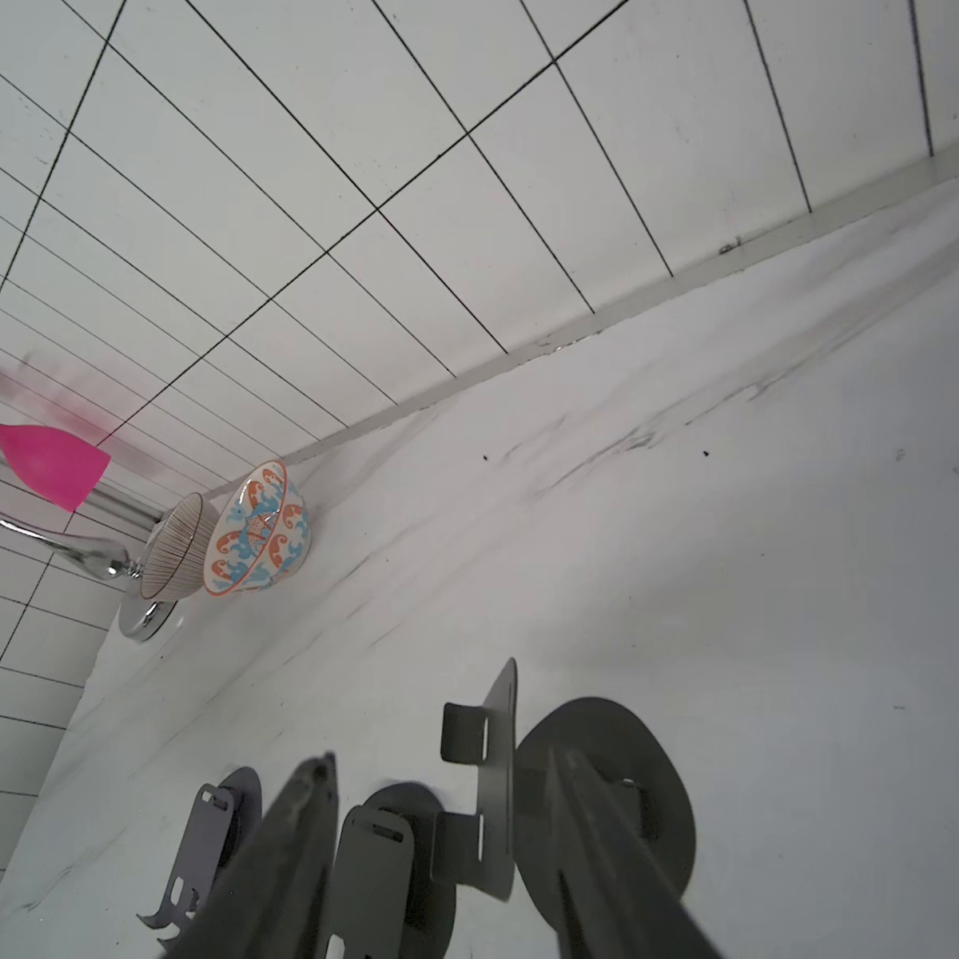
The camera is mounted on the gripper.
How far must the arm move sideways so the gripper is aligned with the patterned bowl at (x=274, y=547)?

Left by 13.6 centimetres.

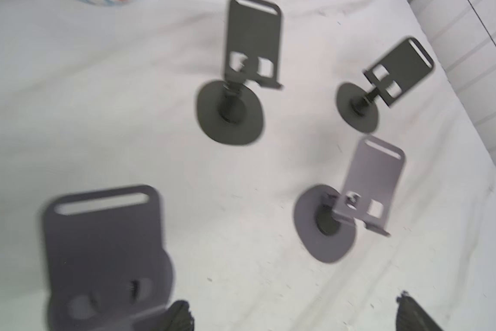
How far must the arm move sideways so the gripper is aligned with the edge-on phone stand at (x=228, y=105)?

Left by 6.1 centimetres.

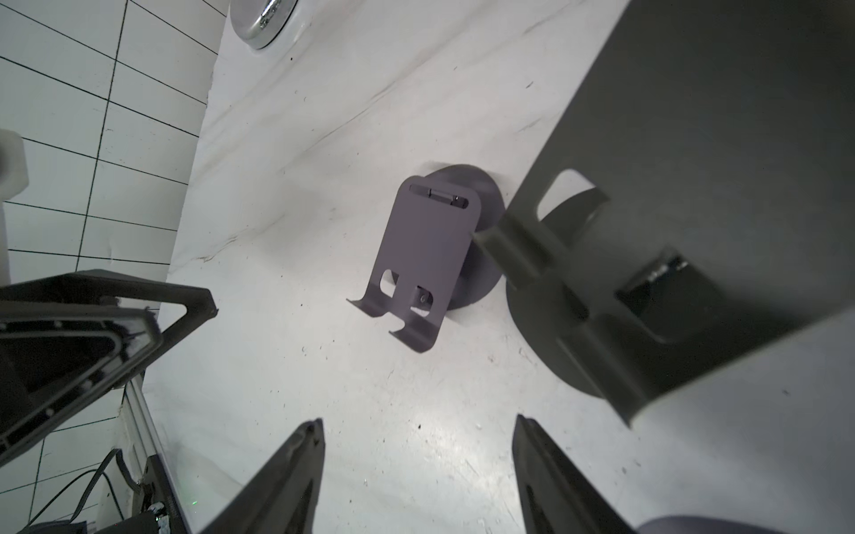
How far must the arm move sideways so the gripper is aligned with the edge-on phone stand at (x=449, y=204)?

Right by 1.8 centimetres.

